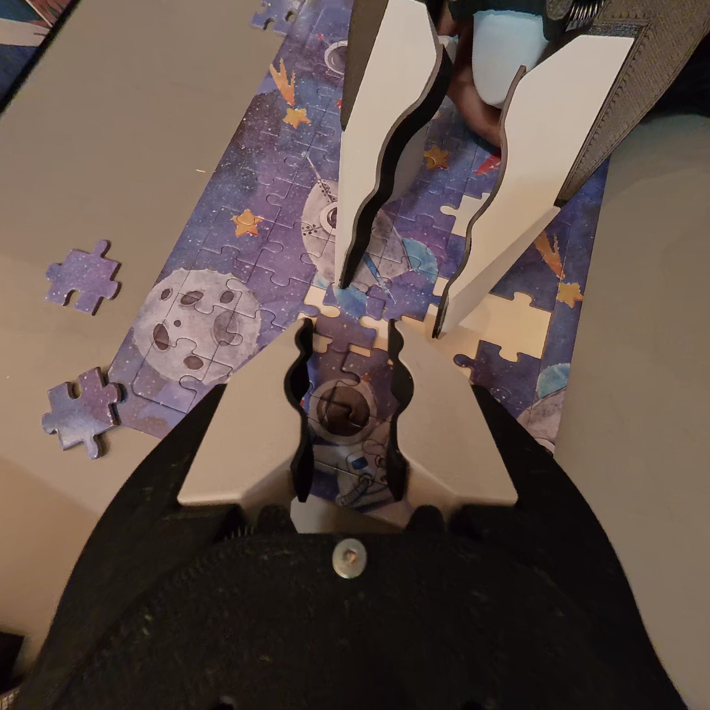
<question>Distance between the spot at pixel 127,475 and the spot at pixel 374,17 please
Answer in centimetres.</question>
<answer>About 20.6 centimetres, straight-line.</answer>
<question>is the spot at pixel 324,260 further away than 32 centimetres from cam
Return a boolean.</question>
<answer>false</answer>
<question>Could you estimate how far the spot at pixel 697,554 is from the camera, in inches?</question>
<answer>It's about 5.3 inches away.</answer>
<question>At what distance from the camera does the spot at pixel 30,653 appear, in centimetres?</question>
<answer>Looks like 12.1 centimetres.</answer>
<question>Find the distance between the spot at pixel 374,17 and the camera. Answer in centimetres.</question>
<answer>It's roughly 10.2 centimetres from the lens.</answer>
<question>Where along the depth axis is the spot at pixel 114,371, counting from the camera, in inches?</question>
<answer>About 5.7 inches from the camera.</answer>
